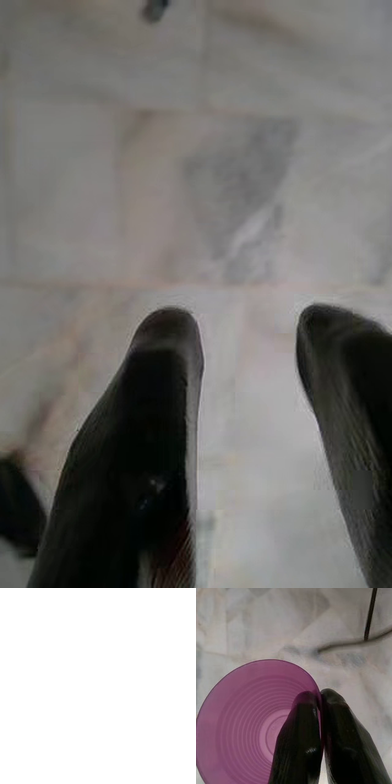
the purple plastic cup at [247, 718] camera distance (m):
0.136
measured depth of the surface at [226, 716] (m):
0.124
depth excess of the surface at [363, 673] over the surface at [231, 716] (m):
0.592
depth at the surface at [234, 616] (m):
0.895
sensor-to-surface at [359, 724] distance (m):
0.064
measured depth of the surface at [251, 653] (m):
0.838
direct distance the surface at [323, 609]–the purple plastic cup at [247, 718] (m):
0.847
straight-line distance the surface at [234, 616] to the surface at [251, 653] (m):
0.240
